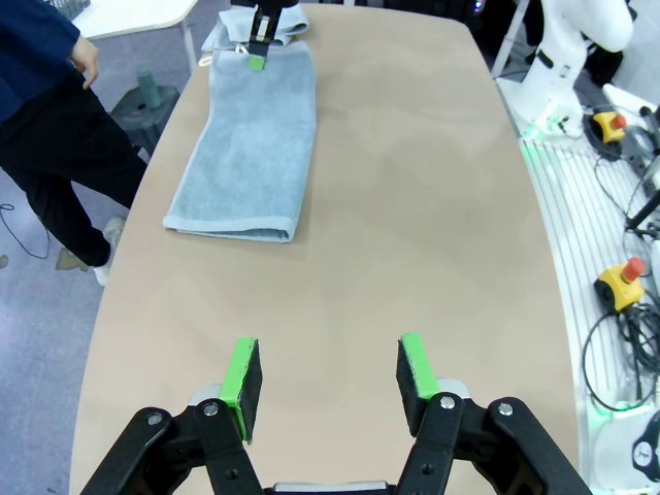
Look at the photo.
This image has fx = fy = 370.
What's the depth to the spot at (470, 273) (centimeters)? 45.1
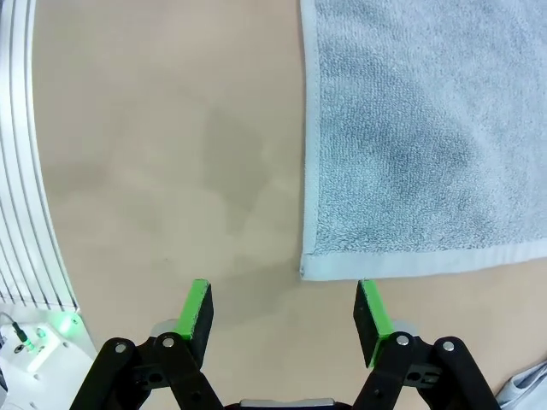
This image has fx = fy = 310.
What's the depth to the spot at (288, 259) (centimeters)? 18.2
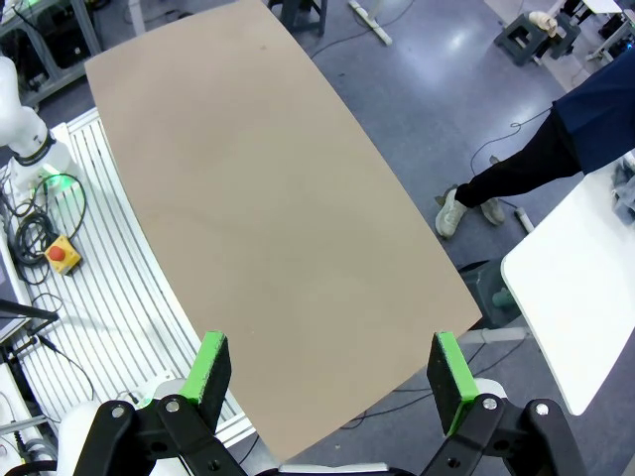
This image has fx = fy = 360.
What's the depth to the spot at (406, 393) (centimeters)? 163.1
